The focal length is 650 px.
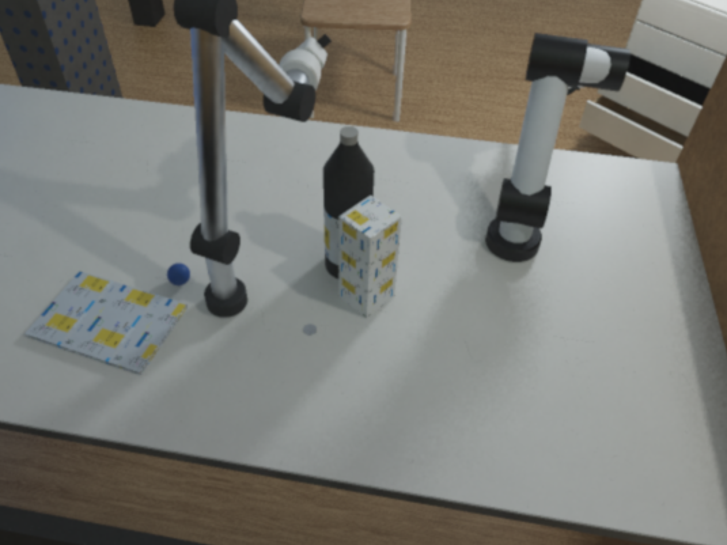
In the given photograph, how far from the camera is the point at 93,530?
0.572 metres

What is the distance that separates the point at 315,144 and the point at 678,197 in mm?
815

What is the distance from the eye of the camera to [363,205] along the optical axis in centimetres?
107.2

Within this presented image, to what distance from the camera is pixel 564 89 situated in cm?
112.6

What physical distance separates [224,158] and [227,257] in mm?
173

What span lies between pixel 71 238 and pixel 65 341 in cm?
26.8

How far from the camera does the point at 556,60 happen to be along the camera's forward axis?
109.3 cm

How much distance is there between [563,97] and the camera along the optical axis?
1.132m

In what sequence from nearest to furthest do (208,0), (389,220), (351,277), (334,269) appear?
(208,0) < (389,220) < (351,277) < (334,269)

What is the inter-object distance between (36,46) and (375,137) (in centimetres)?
121.7

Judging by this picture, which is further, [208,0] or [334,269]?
[334,269]

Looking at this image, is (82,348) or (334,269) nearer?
(82,348)

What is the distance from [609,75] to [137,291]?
0.977 meters

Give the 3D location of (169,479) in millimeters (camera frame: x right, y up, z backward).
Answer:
(-522, -554, -1751)

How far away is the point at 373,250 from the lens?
105.2 centimetres

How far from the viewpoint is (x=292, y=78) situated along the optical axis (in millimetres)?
1006

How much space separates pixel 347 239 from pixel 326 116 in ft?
6.323

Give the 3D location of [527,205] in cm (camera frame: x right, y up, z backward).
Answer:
(30.1, 12.2, -119.1)

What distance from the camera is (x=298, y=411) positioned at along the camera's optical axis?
41.22 inches

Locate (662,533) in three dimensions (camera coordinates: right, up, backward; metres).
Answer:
(0.423, -0.369, -0.933)

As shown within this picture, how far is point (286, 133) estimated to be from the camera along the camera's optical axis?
154.0 cm

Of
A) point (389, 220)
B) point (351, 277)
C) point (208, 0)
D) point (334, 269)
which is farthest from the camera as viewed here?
point (334, 269)

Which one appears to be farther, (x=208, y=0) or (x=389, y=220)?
(x=389, y=220)
